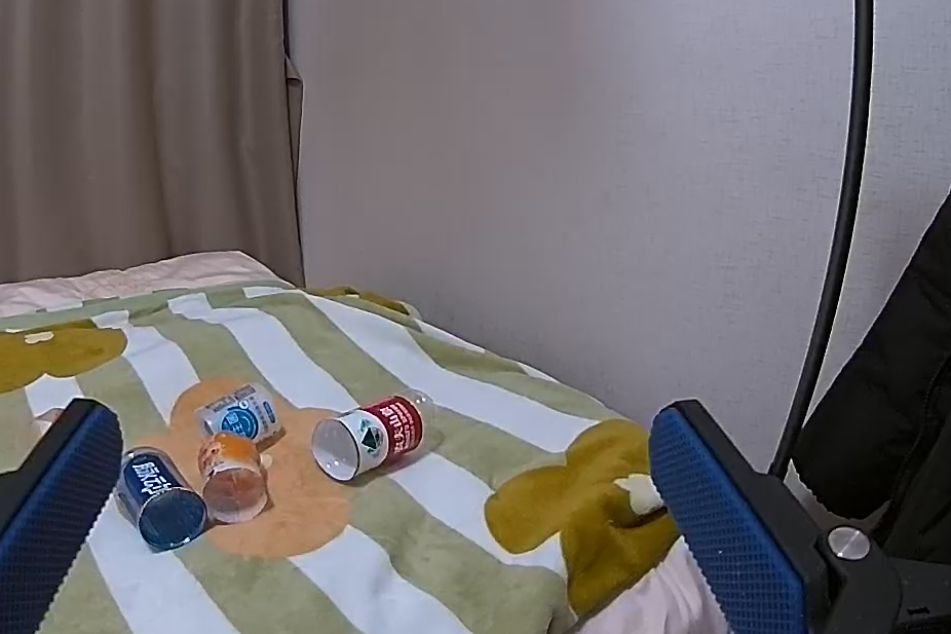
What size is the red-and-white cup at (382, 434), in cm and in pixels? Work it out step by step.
Actual span ≈ 11.0 cm
Edges: (314, 457), (422, 421)
Span in pixels = √((422 − 314)² + (457 − 421)²) = 114 px
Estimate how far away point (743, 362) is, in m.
0.663
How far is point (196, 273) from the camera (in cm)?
120.3
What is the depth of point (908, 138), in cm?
47.4
